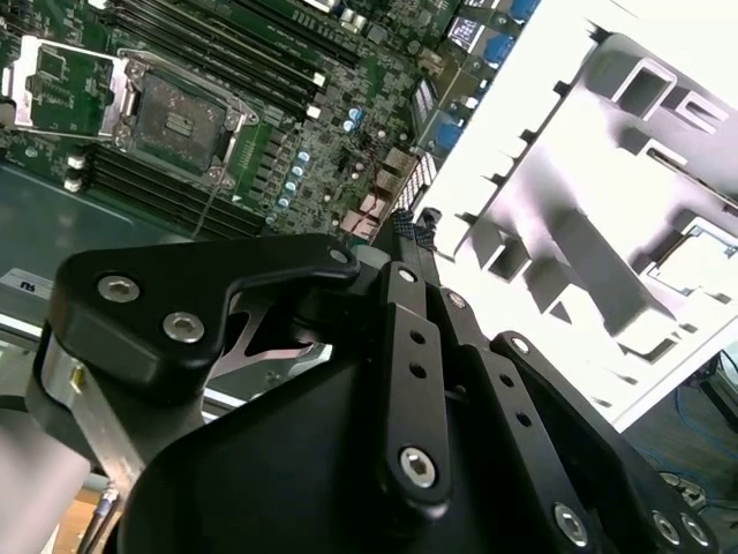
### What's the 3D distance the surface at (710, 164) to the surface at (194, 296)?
I'd say 410 mm.

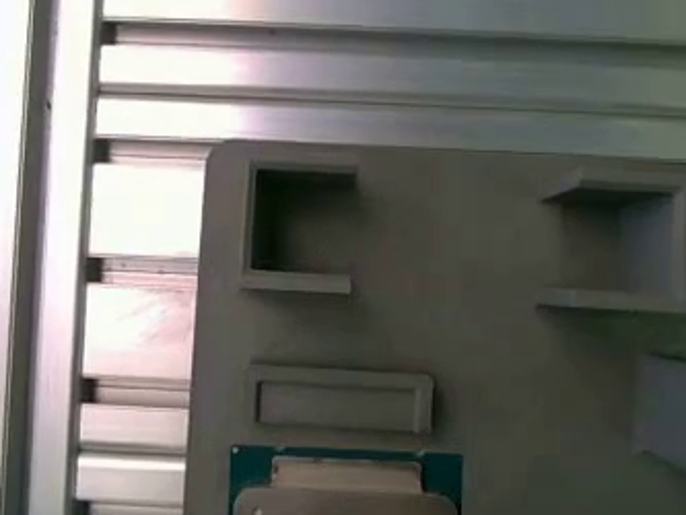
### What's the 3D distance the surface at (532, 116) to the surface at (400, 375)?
I'd say 97 mm.

